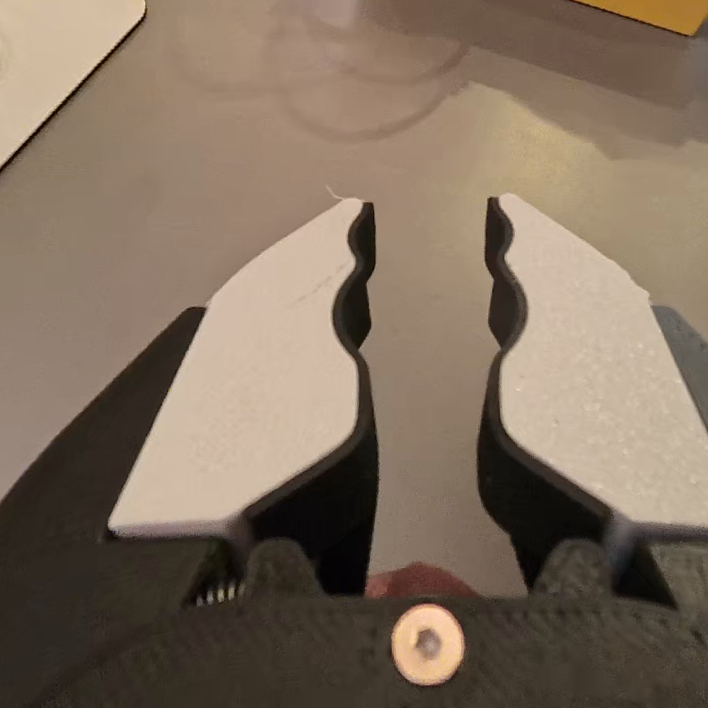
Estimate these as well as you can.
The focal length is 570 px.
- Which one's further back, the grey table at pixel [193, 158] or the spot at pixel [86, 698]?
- The grey table at pixel [193, 158] is the farther one.
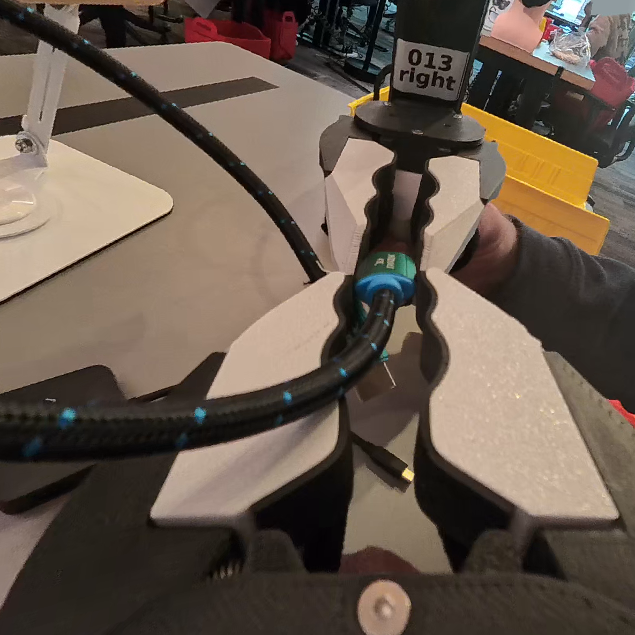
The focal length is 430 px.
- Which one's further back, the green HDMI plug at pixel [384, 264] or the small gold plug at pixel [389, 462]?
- The small gold plug is the farther one.
